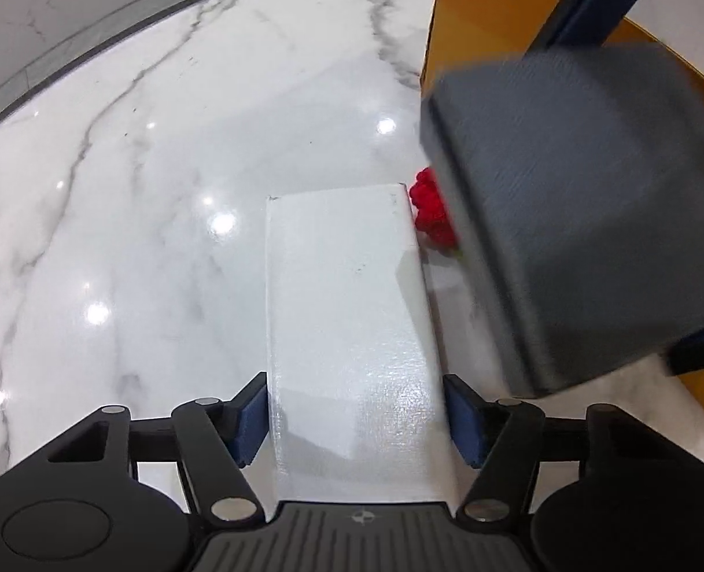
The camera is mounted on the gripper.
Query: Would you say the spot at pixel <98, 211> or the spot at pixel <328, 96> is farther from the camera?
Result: spot at pixel <328, 96>
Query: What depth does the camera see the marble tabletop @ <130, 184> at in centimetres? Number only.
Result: 21.0
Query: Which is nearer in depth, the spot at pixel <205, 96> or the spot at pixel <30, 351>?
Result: spot at pixel <30, 351>
